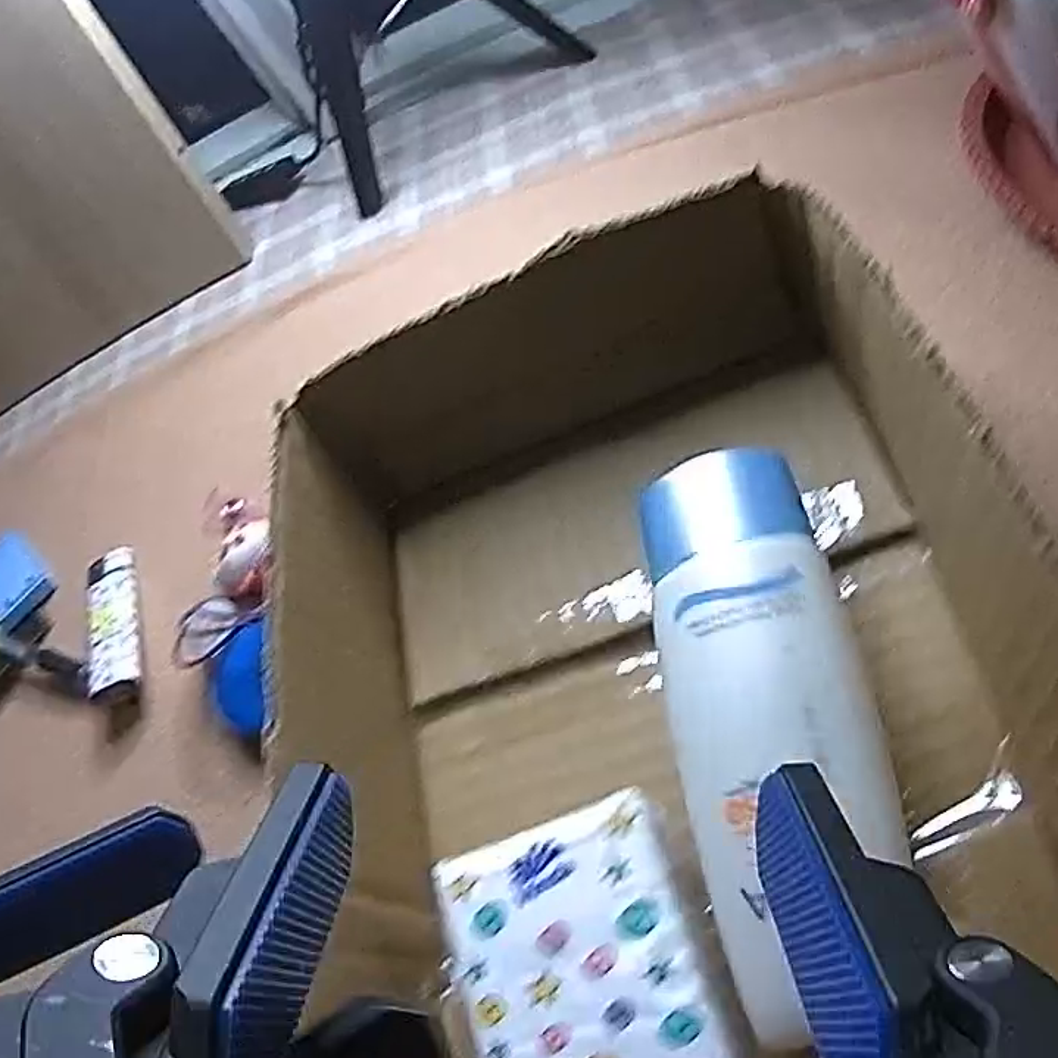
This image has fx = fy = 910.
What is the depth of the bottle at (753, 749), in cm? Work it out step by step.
Physical size ≈ 4.7 cm
Opposite edges: (678, 768), (880, 718)
Size in pixels = sqrt((880 - 678)^2 + (768 - 718)^2) = 208 px
Distance from the camera = focal length * physical size / size in pixels = 910 * 4.7 / 208 = 20.6 cm
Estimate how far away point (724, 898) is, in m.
0.180
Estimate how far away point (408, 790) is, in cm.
24.8
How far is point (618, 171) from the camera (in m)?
0.366
